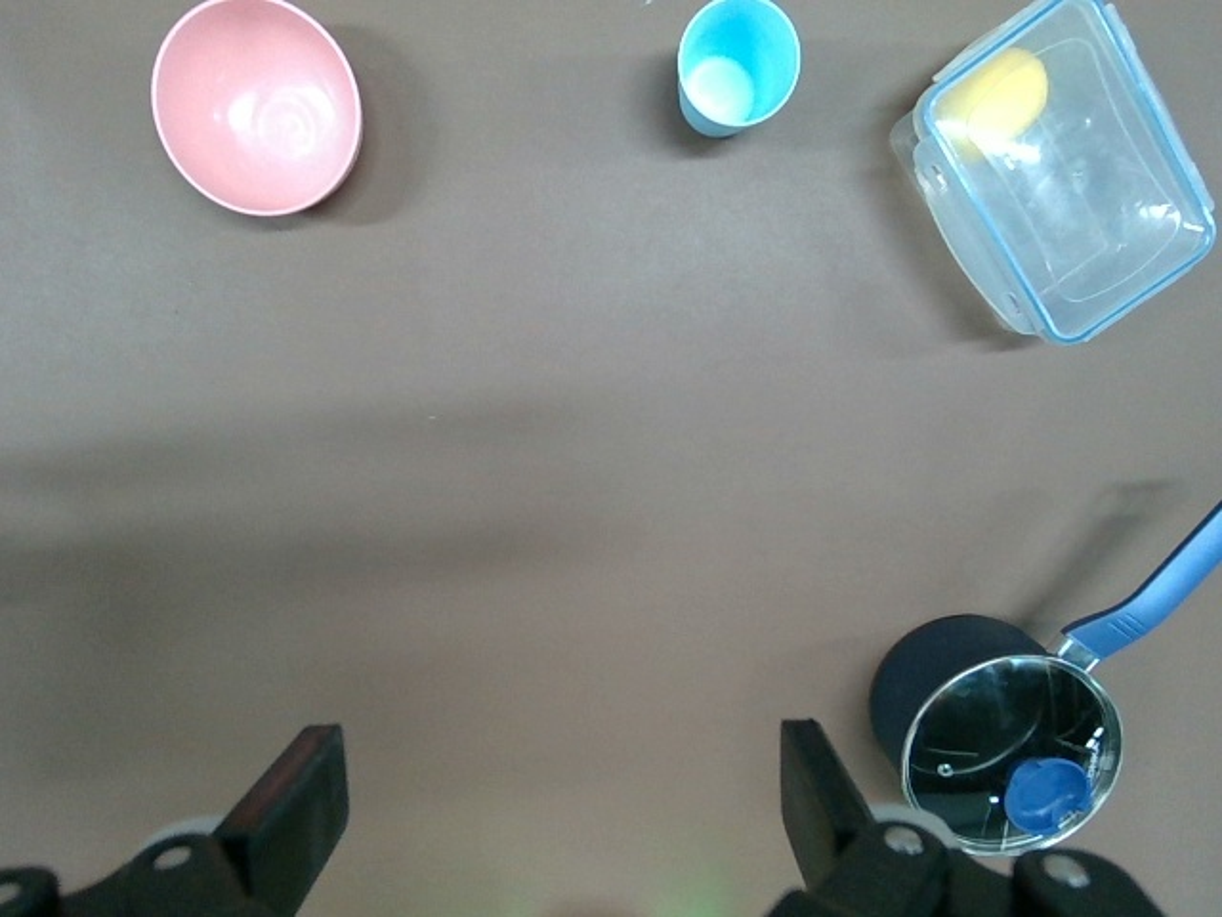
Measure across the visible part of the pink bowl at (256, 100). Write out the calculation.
Real size ≈ 13.3 cm
Opposite edges: (153, 107), (359, 107)
Size in the image = 359 − 153 = 206 px
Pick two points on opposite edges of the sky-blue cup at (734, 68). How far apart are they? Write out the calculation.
Real size ≈ 8.4 cm
Opposite edges: (678, 68), (799, 68)
Size in the image = 799 − 678 = 121 px
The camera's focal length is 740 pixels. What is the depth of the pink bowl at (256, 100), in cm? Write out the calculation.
Distance = focal length × real size ÷ size in the image = 740 × 13.3 ÷ 206 = 47.8 cm
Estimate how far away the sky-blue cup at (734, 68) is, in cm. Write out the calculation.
Distance = focal length × real size ÷ size in the image = 740 × 8.4 ÷ 121 = 51.4 cm
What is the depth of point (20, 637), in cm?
60.8
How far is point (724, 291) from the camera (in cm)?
56.3
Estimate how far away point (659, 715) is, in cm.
63.6
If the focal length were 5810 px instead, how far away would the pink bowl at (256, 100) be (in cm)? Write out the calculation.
Distance = focal length × real size ÷ size in the image = 5810 × 13.3 ÷ 206 = 375.1 cm
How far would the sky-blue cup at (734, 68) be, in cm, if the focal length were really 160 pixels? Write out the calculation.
Distance = focal length × real size ÷ size in the image = 160 × 8.4 ÷ 121 = 11.1 cm
